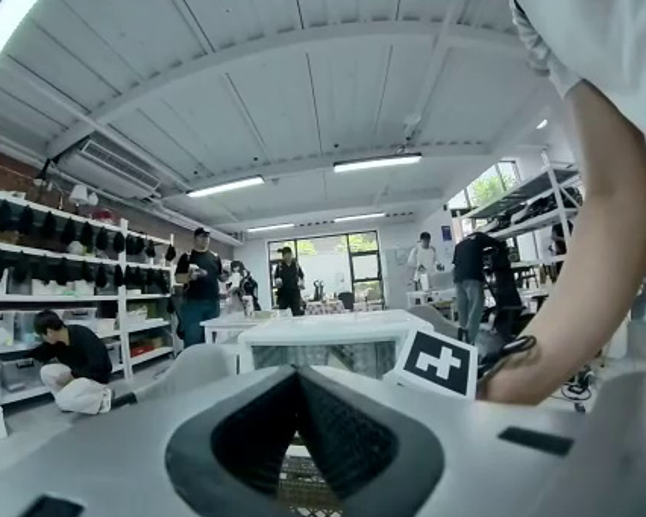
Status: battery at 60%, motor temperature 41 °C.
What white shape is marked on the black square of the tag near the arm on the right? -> Cross
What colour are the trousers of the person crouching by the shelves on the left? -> White or off-white
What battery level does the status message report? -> 60%
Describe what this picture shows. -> A wide-angle view of a bright workroom with several people, storage shelves along the sides and a dark gripper in the foreground.
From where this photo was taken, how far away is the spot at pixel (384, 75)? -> Maybe 6.1 ft.
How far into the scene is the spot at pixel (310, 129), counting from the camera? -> About 8.6 ft.
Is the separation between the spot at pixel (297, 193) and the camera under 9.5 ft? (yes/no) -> No
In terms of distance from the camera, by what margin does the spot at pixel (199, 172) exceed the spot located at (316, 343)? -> The spot at pixel (199, 172) is farther by 8.7 ft.
